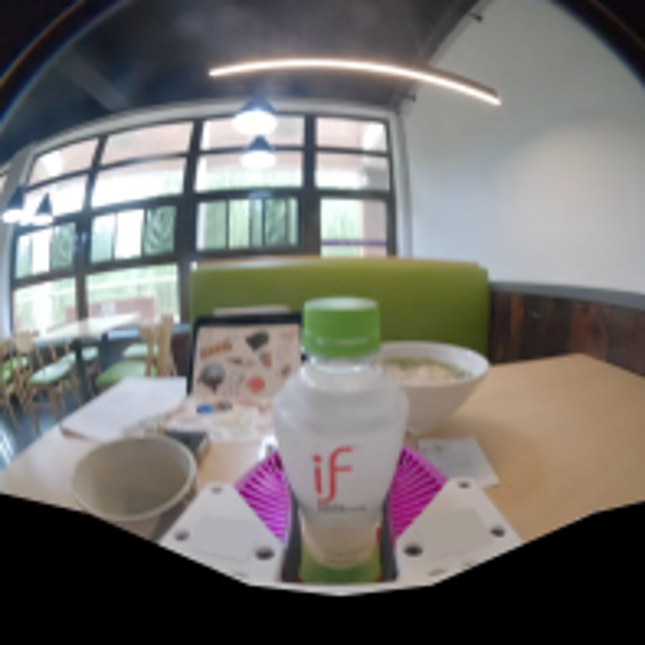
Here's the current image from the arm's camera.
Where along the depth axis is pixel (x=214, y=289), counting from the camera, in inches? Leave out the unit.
43.2
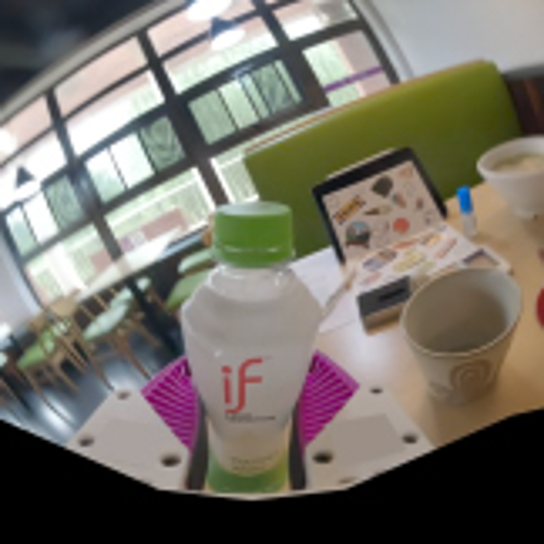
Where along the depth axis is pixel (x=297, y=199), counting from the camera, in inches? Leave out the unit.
45.6
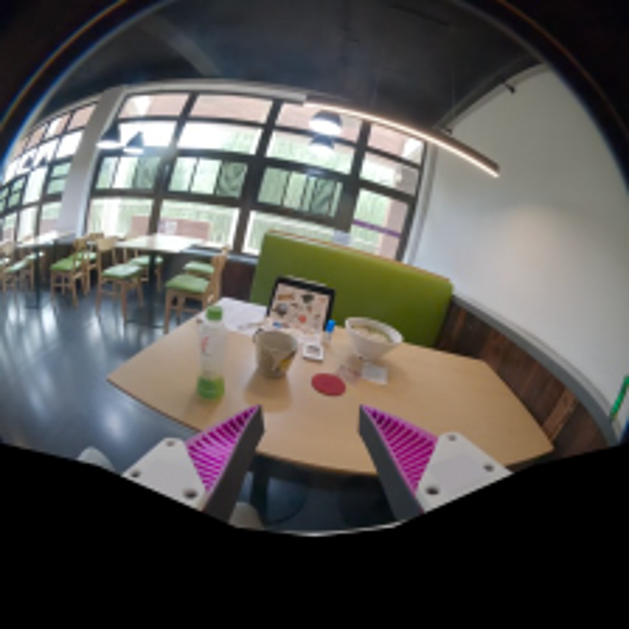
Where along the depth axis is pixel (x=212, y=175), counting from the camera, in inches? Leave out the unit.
110.9
